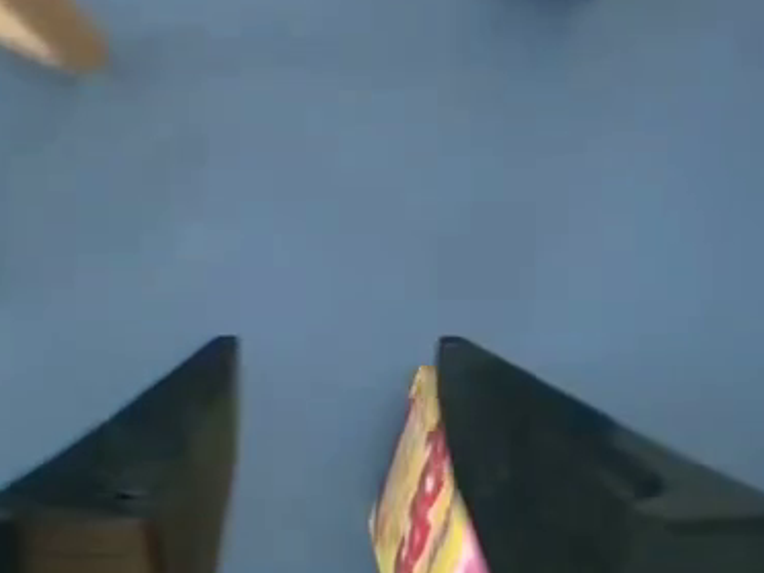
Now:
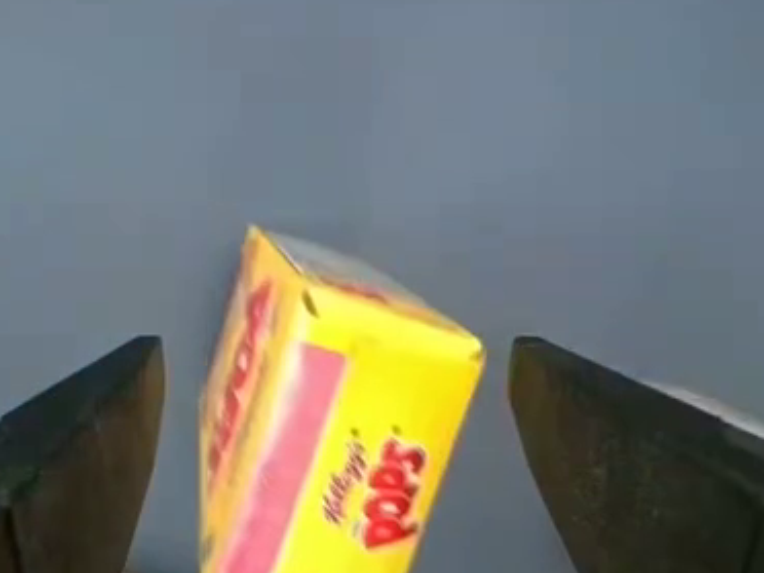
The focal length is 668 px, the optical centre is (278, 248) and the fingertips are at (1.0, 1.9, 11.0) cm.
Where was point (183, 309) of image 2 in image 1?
[359, 430]
